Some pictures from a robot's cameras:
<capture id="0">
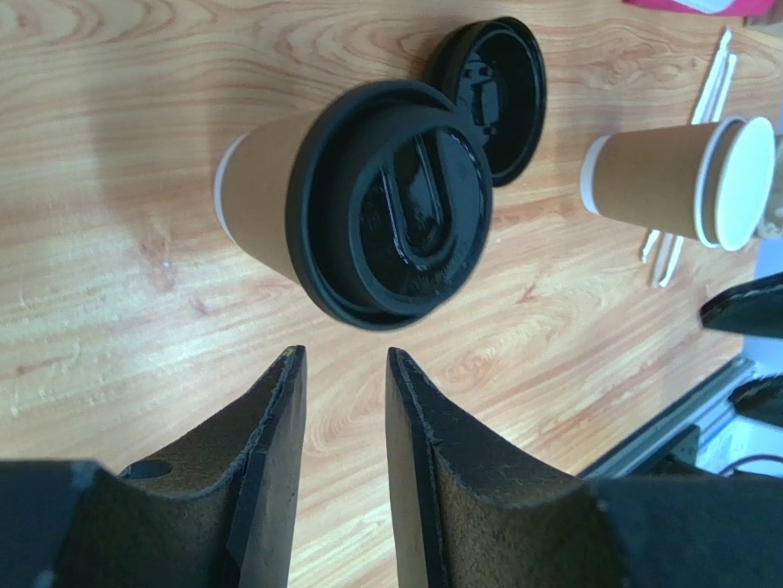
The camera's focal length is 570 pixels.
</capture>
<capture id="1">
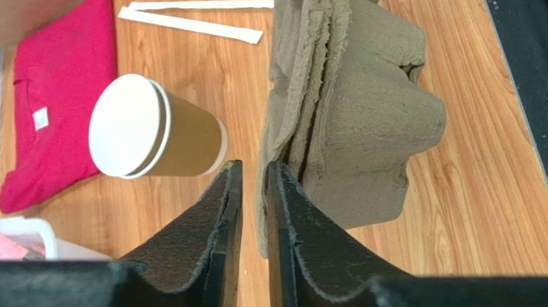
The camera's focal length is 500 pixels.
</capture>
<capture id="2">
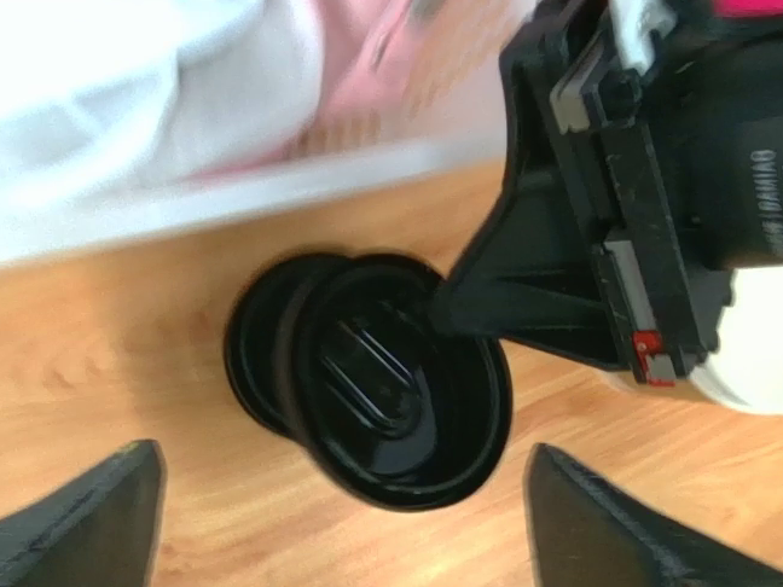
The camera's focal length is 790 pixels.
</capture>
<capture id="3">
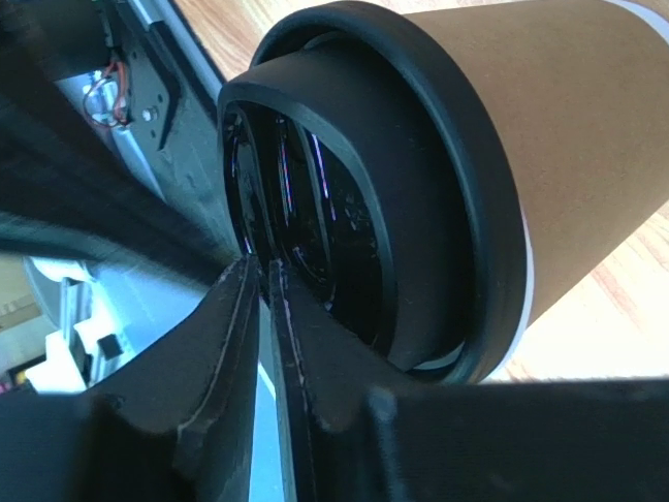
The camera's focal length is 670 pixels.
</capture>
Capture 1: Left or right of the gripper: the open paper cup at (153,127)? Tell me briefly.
Left for the open paper cup at (153,127).

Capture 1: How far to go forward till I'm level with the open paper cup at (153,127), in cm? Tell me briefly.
Around 16.5cm to go.

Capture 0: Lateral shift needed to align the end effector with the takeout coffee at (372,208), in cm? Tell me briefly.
Approximately 0.8cm right.

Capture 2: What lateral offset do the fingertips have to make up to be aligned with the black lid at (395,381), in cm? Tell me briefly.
Should be 1.7cm right.

